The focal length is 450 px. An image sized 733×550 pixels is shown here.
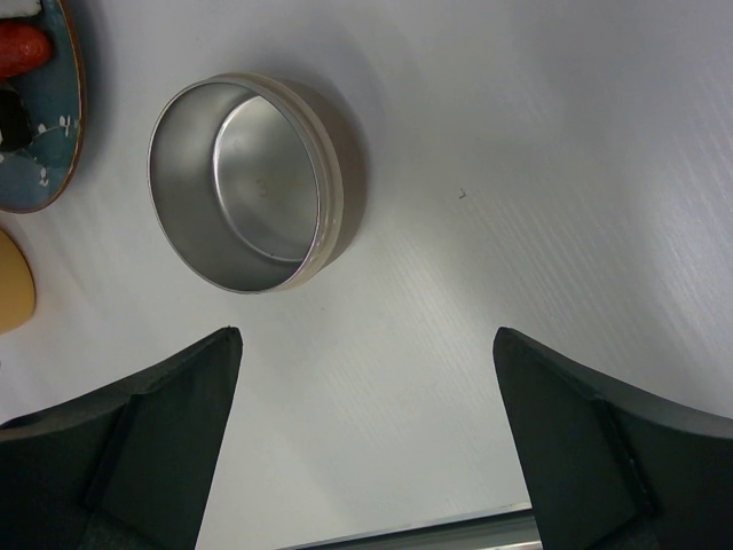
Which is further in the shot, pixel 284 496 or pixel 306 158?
pixel 284 496

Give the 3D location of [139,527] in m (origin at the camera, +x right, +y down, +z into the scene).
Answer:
(-0.045, 0.048, 0.085)

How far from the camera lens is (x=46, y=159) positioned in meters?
0.335

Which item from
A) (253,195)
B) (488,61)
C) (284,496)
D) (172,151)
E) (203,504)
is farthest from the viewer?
(284,496)

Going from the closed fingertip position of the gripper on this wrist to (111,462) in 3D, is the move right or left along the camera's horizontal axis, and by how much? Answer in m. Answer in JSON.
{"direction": "left", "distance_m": 0.043}

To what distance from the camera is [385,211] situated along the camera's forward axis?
25.6cm

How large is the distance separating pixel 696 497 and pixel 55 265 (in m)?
0.473

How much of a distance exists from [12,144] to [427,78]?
314 millimetres

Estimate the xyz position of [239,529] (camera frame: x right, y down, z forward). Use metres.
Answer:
(-0.123, 0.234, 0.417)

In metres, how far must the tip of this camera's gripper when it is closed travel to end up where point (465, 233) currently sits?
0.116

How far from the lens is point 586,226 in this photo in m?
0.217

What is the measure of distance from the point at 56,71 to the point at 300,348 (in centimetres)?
25.5

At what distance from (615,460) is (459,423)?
21.4cm

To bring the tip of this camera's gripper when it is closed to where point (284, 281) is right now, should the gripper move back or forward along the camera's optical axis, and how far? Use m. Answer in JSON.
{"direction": "forward", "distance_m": 0.083}

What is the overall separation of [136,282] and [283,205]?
167 mm

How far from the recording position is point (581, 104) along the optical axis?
0.202 m

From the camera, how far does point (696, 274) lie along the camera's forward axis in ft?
0.672

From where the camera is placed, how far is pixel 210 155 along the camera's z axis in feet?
0.927

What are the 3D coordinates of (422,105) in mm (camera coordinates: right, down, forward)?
(26, -89, 230)

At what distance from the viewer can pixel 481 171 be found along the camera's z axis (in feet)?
0.750

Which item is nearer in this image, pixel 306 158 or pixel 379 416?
pixel 306 158

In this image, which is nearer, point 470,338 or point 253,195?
point 470,338

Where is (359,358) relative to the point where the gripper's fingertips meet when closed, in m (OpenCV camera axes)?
(-0.006, 0.032, 0.148)

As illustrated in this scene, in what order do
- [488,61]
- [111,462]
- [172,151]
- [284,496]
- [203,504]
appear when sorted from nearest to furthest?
[111,462]
[203,504]
[488,61]
[172,151]
[284,496]

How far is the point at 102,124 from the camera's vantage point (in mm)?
322

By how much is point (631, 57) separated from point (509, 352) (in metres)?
0.146

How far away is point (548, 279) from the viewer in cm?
23.2
